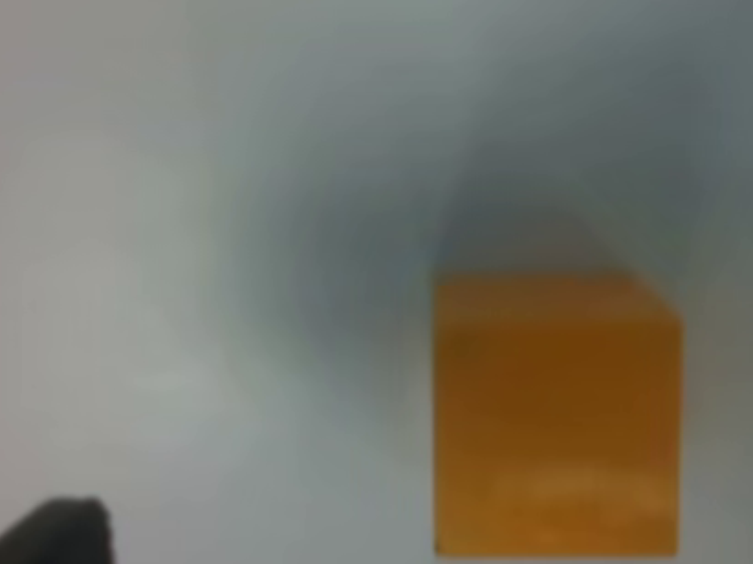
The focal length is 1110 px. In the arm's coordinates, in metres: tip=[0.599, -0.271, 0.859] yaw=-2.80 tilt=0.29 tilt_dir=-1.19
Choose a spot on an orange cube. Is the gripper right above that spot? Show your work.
Orange cube: pixel (557, 414)
Where the gripper would land: (462, 400)
Offset right in the image ≈ 0.015 m
Offset up in the image ≈ -0.002 m
Image right, in the arm's axes = (cos(yaw), sin(yaw)) = (cos(-2.80), sin(-2.80)) = (-0.942, -0.335)
Image up, in the arm's axes = (-sin(yaw), cos(yaw)) = (0.335, -0.942)
Move = offset right × image right + offset up × image up = 0.015 × (-0.942, -0.335) + (-0.002) × (0.335, -0.942) = (-0.015, -0.003) m
Goal = tip + move = (0.599, -0.271) + (-0.015, -0.003) = (0.584, -0.274) m
Length of the move = √((-0.015)² + (-0.003)²) = 0.015 m
Lined up (within 0.02 m)? 0.015 < 0.02, so yes
